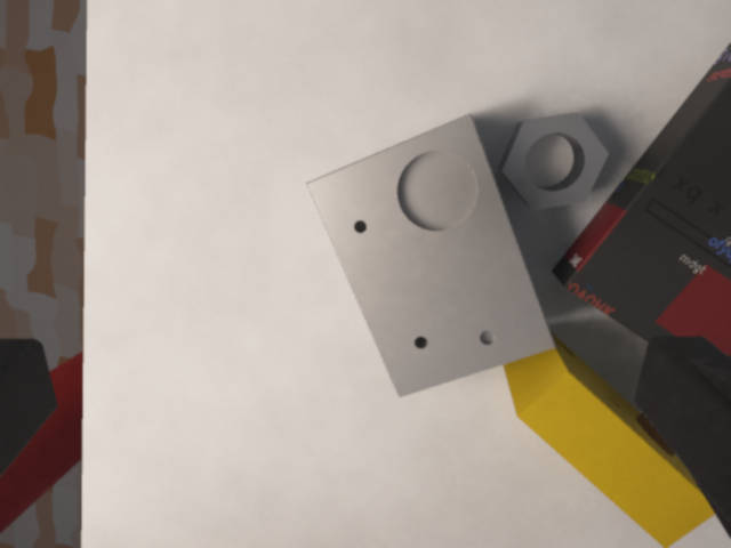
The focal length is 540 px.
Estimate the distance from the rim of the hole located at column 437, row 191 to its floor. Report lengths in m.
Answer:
0.004
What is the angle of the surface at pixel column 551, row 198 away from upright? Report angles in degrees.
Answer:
90
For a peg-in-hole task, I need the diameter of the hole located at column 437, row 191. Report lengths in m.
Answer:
0.027
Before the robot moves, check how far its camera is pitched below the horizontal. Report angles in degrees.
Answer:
74
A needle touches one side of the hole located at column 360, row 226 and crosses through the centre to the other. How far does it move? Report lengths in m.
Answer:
0.005
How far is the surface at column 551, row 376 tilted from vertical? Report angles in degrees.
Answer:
0
